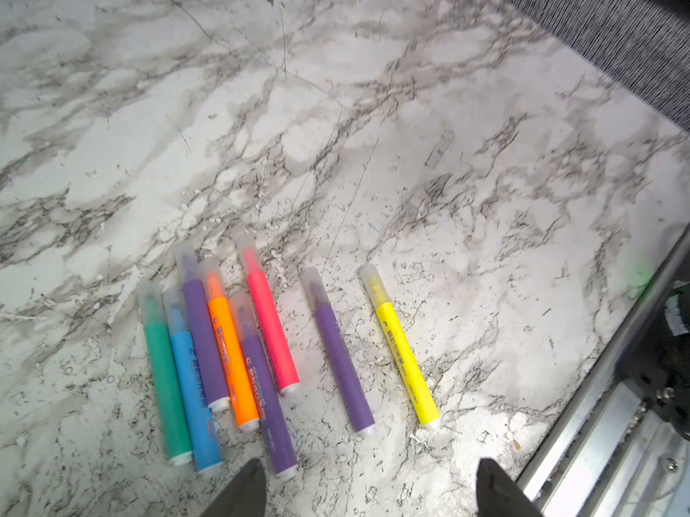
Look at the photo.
- How far is the fingertip position from the yellow pen seen at [402, 352]?
a: 29.0 cm
b: 16.2 cm
c: 51.9 cm
d: 93.0 cm
- b
- Before grasping the lone purple pen seen at [339, 362], does the gripper need to go left?
a: No
b: Yes
- b
- Along the direction of approach, how far does the lone purple pen seen at [339, 362] lie ahead of the tips?
a: 20.1 cm
b: 9.1 cm
c: 6.2 cm
d: 13.5 cm
- d
